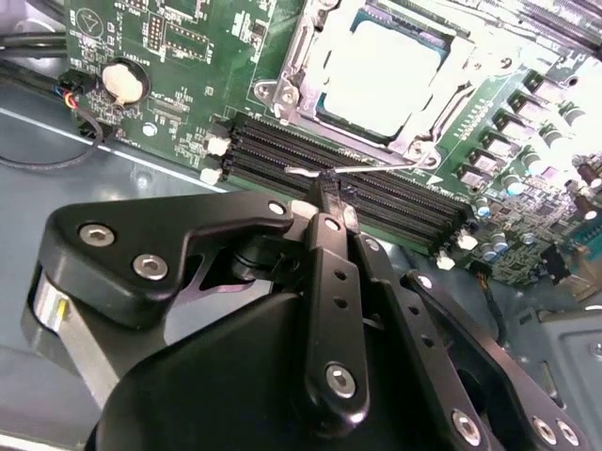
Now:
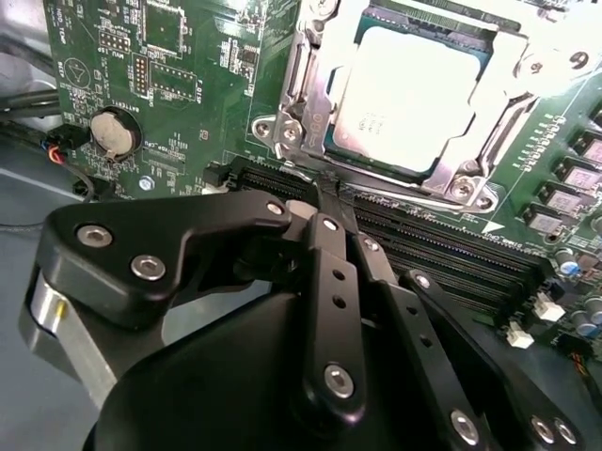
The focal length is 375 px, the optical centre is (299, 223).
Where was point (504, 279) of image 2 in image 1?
[438, 219]
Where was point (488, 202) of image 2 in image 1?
[433, 161]
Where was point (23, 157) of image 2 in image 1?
[14, 95]
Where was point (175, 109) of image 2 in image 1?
[185, 66]
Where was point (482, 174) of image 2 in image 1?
[432, 140]
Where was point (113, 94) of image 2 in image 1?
[125, 47]
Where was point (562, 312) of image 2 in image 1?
[476, 243]
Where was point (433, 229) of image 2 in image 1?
[391, 180]
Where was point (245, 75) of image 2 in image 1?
[253, 44]
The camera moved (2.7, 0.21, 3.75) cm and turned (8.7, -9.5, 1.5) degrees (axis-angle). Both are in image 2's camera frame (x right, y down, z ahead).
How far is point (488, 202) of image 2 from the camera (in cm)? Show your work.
Same point in image 1: (433, 161)
Lens distortion: small
Without the rotation = (433, 161) rotated by (-8.7, 9.5, -1.5) degrees = (505, 212)
Shift in x = 505 - 488 = 17 px
Pixels from centre = 505 - 299 = 206 px
Depth = (focal length * move right - pixels from centre * move ahead) / shift = (375 * 2.7 - 206 * 3.75) / 17 = (1012.5 - 772.5) / 17 = 240 / 17 = 14.1 cm
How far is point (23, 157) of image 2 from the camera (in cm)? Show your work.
Same point in image 1: (14, 95)
Lens distortion: small
Without the rotation = (14, 95) rotated by (-8.7, 9.5, -1.5) degrees = (107, 171)
Shift in x = 107 - 23 = 84 px
Pixels from centre = 107 - 299 = -192 px
Depth = (focal length * move right - pixels from centre * move ahead) / shift = (375 * 2.7 - (-192) * 3.75) / 84 = (1012.5 - (-720)) / 84 = 1732.5 / 84 = 20.6 cm
